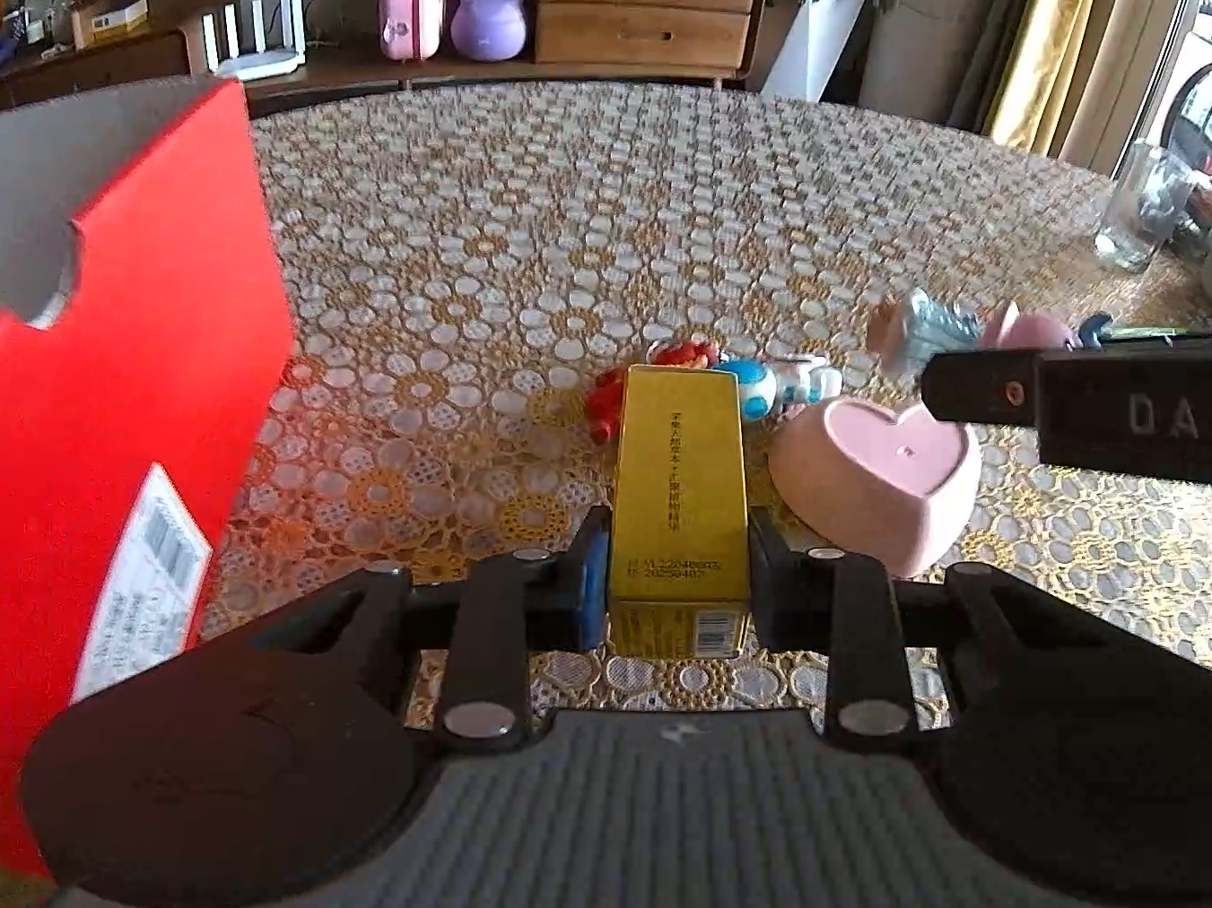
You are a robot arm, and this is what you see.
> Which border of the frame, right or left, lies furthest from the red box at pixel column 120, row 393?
right
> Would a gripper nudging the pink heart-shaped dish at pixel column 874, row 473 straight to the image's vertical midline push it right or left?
left
